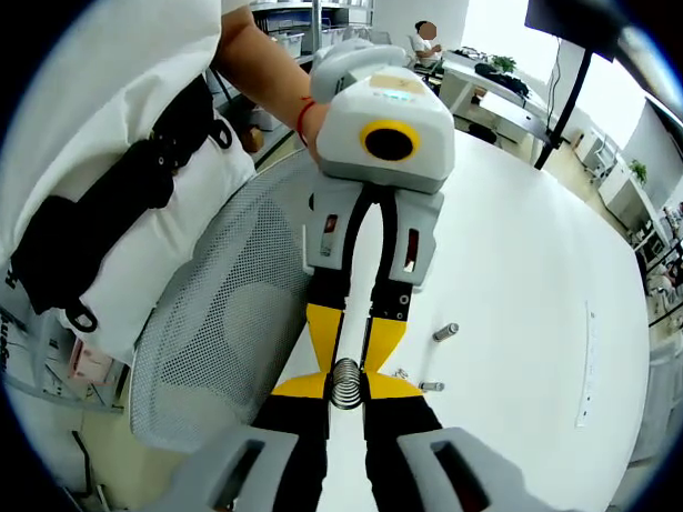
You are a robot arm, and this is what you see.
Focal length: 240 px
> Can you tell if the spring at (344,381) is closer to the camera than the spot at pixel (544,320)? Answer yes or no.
yes
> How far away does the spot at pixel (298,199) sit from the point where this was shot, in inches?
13 in
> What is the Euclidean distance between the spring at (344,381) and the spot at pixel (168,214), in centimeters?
17 cm
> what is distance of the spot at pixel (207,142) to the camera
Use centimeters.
17 cm
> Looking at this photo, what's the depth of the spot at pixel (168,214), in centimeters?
14 cm
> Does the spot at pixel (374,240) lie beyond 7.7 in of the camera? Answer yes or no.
yes
